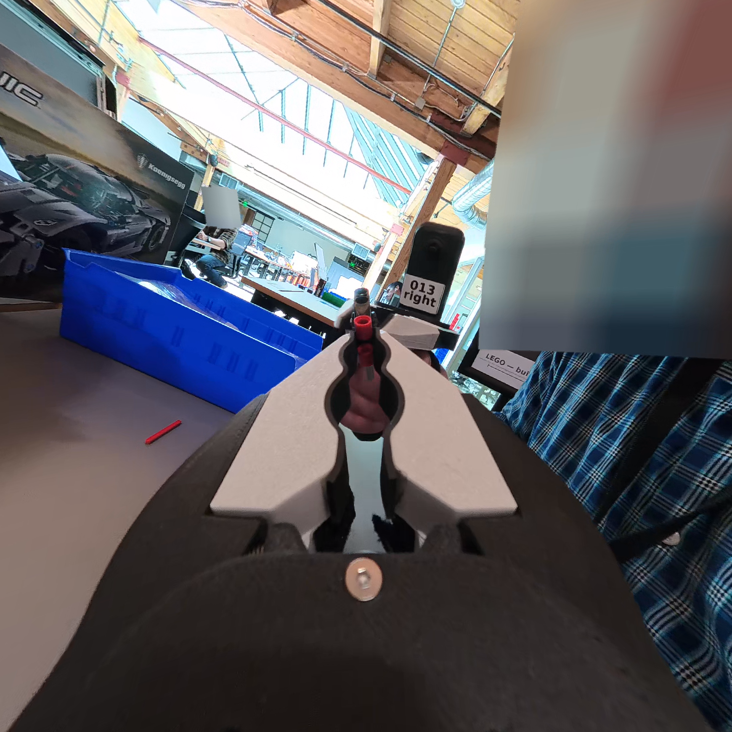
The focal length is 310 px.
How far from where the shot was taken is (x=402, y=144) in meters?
4.635

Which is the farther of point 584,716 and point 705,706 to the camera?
point 705,706

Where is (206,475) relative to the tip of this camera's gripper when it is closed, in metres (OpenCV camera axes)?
(-0.036, 0.040, -0.082)

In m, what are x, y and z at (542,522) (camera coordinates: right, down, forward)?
(0.035, 0.031, 0.061)

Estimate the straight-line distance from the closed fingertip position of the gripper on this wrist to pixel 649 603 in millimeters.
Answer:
248

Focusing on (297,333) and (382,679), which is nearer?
(382,679)

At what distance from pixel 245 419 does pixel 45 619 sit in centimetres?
16.7

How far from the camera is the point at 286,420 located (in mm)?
85

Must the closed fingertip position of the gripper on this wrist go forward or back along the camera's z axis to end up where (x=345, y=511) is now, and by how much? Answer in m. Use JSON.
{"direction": "forward", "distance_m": 0.155}

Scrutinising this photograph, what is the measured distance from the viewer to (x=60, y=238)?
40.5 cm

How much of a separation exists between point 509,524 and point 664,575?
0.229m

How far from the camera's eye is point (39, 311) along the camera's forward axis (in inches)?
15.57

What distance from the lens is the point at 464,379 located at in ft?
11.658

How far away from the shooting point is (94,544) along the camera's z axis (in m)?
0.182

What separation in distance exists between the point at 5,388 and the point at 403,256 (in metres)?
4.134

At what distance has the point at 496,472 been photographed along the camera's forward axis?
0.071m

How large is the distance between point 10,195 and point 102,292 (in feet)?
0.506

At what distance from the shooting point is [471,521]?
62 millimetres

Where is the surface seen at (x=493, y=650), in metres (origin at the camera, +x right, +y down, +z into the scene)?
(0.017, 0.039, 0.042)

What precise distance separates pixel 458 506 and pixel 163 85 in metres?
7.281

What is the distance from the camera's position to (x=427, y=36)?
9.918 ft

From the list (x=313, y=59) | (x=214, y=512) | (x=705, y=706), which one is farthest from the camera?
(x=313, y=59)

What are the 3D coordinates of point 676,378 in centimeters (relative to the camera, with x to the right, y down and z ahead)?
(22.4, 0.9, 22.1)

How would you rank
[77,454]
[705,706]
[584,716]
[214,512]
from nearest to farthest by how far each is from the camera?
1. [584,716]
2. [214,512]
3. [705,706]
4. [77,454]

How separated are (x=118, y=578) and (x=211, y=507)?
17 millimetres

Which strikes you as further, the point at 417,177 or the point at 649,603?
the point at 417,177

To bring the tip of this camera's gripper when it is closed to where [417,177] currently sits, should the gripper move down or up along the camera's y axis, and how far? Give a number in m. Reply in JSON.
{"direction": "up", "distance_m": 3.023}
